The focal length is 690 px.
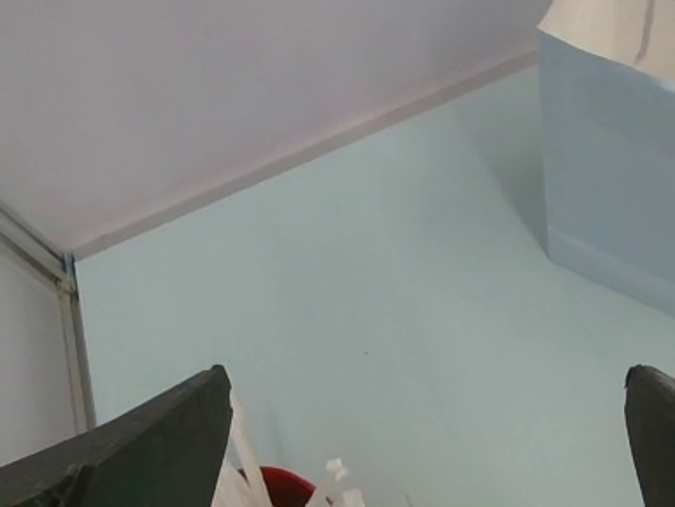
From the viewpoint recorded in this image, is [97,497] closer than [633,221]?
Yes

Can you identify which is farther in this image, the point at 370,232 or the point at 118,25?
the point at 370,232

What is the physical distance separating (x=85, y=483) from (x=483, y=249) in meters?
0.560

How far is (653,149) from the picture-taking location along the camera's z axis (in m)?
0.391

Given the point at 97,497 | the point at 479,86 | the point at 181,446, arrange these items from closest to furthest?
the point at 97,497
the point at 181,446
the point at 479,86

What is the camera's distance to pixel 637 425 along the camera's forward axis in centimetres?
13.2

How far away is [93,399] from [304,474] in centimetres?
22.4

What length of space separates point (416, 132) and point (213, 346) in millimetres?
298

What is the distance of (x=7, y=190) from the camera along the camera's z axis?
0.702 metres

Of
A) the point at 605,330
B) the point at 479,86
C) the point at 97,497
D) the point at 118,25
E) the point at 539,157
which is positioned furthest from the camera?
the point at 479,86

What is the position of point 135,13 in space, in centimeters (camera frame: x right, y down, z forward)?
(-16.3, -19.7, 60.6)

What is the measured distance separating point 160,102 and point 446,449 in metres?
0.412

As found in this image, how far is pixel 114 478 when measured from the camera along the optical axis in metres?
0.100

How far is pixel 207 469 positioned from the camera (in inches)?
5.42

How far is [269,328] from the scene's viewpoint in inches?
25.38

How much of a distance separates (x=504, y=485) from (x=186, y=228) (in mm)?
417

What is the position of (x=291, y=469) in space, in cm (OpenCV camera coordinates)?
(-3.7, 17.9, 56.5)

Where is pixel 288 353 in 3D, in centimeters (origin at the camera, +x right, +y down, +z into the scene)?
(-4.3, 9.1, 62.5)

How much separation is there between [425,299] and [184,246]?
26.2cm

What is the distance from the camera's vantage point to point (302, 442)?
575mm

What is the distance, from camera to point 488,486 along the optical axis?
1.673 feet

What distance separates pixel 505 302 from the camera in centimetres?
58.9

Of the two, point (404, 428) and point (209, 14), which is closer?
point (404, 428)
